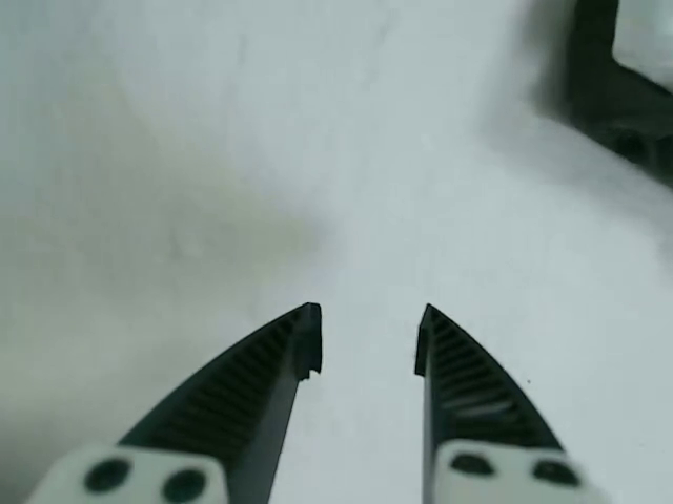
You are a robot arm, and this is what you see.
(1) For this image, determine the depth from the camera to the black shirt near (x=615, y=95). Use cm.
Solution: 16 cm from the camera.
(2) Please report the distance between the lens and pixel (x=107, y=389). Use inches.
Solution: 6 in from the camera.
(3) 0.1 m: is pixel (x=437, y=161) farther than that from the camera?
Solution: Yes.
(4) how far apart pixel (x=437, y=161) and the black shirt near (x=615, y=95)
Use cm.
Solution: My estimate is 6 cm.
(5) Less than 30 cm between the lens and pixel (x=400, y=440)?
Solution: Yes.
